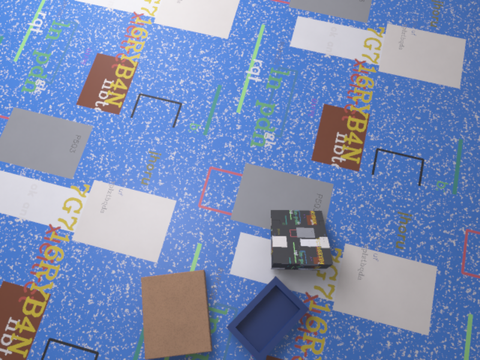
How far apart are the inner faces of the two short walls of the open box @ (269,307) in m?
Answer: 0.077 m
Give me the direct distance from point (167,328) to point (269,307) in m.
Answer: 0.140 m
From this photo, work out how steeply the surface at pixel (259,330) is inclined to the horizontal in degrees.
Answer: 0 deg
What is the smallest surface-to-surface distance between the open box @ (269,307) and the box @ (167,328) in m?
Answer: 0.023 m
